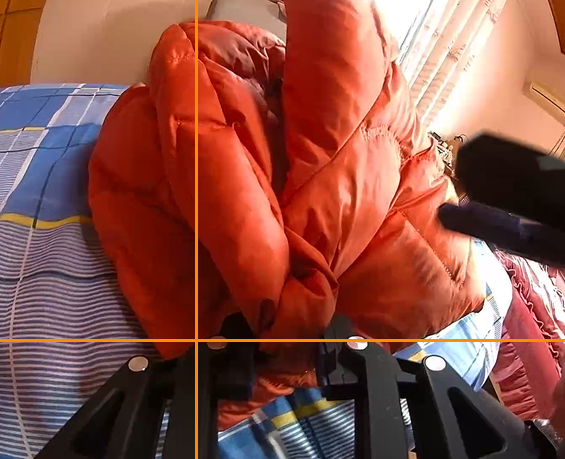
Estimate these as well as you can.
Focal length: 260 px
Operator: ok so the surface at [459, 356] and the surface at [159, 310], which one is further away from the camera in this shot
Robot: the surface at [459, 356]
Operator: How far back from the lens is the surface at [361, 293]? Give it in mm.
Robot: about 126 mm
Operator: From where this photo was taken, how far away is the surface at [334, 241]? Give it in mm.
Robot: about 101 mm
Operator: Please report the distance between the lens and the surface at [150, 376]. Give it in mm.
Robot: about 63 mm
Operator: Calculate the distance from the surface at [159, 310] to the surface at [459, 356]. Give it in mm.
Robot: about 287 mm
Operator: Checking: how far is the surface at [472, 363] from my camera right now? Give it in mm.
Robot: about 207 mm
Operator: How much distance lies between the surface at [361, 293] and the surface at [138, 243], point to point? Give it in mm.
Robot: about 117 mm
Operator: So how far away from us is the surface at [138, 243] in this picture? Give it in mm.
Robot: about 119 mm
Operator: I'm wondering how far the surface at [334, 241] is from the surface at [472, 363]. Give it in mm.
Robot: about 267 mm
